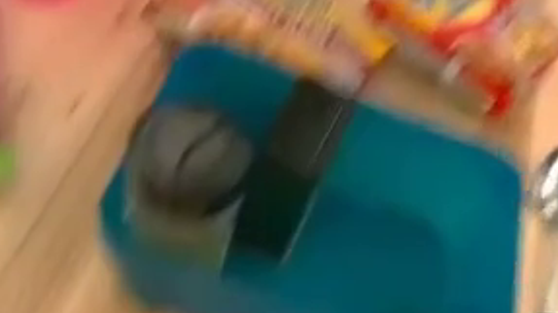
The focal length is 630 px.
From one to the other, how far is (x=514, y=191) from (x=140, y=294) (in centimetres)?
19.4

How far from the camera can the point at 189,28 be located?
14.24 inches

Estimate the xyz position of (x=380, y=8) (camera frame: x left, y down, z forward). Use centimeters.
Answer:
(-6.8, -9.7, 42.8)

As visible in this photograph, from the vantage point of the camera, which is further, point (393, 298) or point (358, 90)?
point (358, 90)

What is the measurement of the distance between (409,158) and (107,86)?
0.177 m

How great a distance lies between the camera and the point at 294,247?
341 mm

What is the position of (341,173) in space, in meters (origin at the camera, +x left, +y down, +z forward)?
(-0.036, 0.011, 0.360)

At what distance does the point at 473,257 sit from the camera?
340 millimetres

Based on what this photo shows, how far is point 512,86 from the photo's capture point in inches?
15.88

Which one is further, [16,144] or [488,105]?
[488,105]

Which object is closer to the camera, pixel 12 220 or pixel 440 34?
pixel 12 220

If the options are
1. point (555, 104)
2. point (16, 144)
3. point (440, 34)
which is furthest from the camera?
point (555, 104)

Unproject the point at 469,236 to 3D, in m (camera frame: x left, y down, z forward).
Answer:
(-0.110, 0.046, 0.353)

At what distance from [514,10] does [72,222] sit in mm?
337

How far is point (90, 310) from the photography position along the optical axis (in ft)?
0.979

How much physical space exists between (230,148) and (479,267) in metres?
0.166

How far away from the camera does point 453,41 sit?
0.411 m

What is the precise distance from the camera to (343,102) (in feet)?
0.972

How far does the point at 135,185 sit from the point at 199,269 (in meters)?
0.041

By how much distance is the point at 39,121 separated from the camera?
0.355m

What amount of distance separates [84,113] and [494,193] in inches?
9.03

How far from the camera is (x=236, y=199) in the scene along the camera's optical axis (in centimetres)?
23.3

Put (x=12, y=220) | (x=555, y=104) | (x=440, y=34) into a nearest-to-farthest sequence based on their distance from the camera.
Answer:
(x=12, y=220) → (x=440, y=34) → (x=555, y=104)
